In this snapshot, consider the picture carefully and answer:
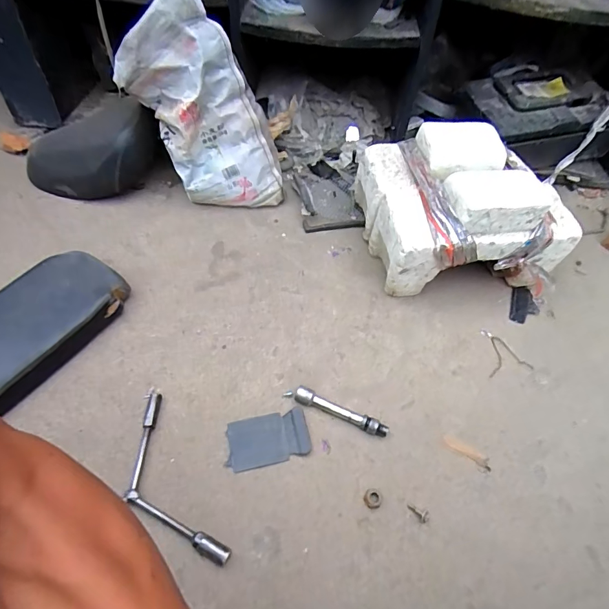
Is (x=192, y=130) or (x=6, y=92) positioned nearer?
(x=192, y=130)

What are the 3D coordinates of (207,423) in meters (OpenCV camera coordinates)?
(-0.135, 0.165, 0.565)

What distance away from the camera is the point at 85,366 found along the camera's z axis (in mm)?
602

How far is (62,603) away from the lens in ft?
0.810

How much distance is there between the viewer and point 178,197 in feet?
2.786

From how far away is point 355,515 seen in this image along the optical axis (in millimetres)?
513

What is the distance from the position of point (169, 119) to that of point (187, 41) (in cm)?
12.7

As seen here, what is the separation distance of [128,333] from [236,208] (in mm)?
335

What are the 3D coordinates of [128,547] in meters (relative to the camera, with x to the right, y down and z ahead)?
(-0.117, 0.163, 0.271)

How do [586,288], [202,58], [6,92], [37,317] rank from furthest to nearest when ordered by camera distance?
[6,92], [586,288], [202,58], [37,317]

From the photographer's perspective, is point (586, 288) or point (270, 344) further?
point (586, 288)

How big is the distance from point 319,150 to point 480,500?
0.752m

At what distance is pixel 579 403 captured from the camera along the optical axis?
62.5 cm

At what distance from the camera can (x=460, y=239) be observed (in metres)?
0.613

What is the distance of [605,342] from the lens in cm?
69.1

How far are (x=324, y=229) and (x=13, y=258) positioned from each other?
556 mm

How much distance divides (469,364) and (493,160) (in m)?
0.340

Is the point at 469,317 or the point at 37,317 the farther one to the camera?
the point at 469,317

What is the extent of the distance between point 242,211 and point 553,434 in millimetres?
661

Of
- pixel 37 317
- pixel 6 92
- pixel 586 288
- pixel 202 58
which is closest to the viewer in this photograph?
pixel 37 317

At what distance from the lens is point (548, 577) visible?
47.8 centimetres

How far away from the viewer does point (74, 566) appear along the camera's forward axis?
0.804ft

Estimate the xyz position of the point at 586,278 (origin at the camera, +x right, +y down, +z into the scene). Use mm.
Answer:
(540, -49, 776)
